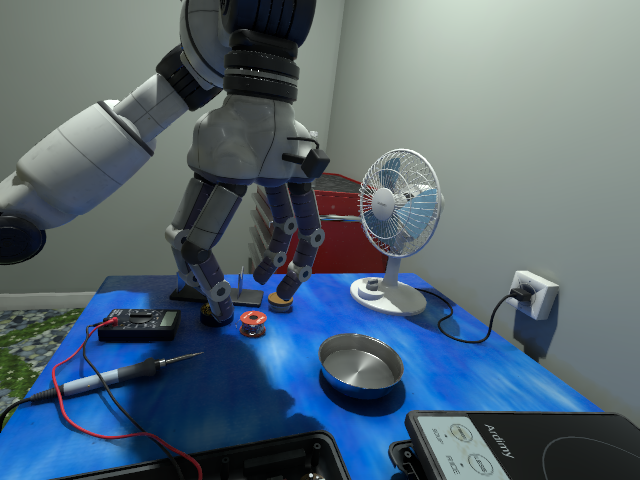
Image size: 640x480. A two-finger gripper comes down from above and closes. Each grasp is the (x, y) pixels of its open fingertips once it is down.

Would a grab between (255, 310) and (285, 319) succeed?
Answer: No

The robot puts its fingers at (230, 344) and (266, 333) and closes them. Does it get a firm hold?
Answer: No

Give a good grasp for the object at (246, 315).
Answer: [[234, 326], [270, 327]]

